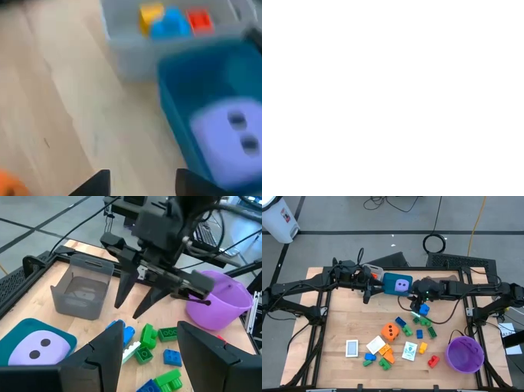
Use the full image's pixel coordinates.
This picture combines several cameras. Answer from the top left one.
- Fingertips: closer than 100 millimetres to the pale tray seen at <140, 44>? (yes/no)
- No
